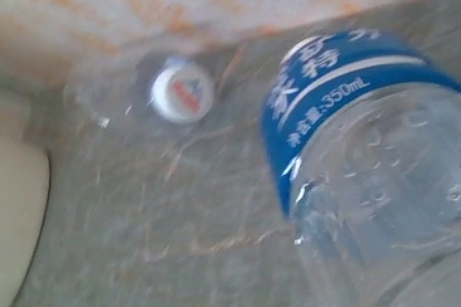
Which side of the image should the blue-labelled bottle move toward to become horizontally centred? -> left
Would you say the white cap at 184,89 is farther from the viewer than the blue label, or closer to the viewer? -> farther
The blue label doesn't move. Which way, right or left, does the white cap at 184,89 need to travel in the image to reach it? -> right
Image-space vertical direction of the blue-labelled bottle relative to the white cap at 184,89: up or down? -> down
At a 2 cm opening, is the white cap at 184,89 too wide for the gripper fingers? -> yes
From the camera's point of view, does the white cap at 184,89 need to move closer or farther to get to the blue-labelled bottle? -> closer
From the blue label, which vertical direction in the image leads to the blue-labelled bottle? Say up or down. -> down
